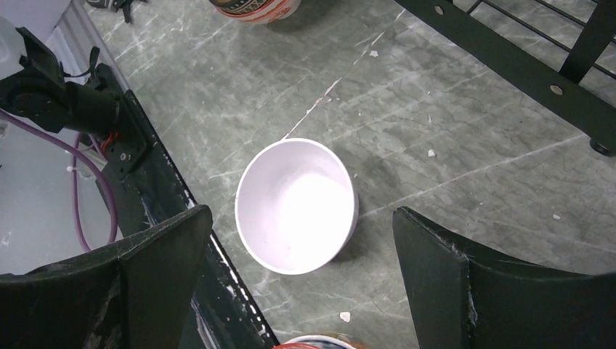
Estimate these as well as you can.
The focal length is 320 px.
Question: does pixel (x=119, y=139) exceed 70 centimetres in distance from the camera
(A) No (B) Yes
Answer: (A)

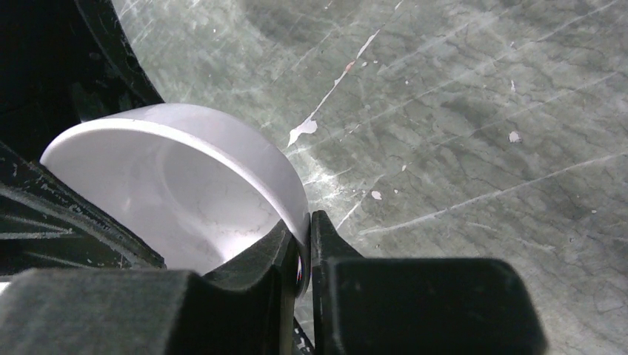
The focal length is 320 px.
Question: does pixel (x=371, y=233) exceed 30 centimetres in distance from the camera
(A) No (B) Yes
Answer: (A)

